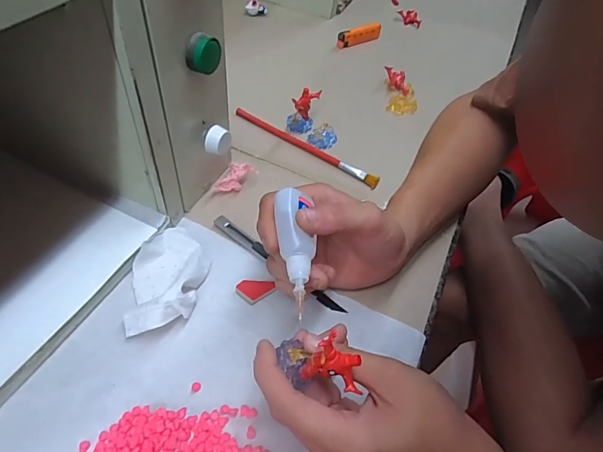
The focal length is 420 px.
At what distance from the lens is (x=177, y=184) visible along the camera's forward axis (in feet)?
1.23

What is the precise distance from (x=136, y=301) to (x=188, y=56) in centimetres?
19.9

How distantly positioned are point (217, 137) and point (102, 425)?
0.24 meters

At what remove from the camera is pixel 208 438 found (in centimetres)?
27.8

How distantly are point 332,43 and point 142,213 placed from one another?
0.45 m

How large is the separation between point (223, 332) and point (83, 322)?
10.9 centimetres

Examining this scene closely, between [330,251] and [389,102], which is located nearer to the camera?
[330,251]

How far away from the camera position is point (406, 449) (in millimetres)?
227

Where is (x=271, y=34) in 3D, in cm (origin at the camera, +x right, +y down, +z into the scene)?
(-4.9, -31.4, 68.2)

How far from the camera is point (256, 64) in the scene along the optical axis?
0.63 m

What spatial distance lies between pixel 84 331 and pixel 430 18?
716 millimetres

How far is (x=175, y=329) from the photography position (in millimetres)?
330

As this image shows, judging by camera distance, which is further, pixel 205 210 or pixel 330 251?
pixel 205 210

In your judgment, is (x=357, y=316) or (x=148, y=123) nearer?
(x=148, y=123)

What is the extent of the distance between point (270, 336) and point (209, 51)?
225 mm

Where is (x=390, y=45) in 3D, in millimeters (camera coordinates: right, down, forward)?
(144, -291, 673)

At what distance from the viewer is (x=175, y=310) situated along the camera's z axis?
32.0cm

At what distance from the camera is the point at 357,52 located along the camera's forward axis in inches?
25.71

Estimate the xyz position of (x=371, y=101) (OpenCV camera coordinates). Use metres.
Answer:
(0.095, -0.170, 0.567)

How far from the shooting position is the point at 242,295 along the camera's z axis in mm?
350

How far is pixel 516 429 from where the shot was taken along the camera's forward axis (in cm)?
44.4

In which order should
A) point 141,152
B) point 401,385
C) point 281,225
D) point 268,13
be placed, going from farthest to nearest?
1. point 268,13
2. point 141,152
3. point 281,225
4. point 401,385

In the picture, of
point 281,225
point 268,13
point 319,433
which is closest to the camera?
point 319,433
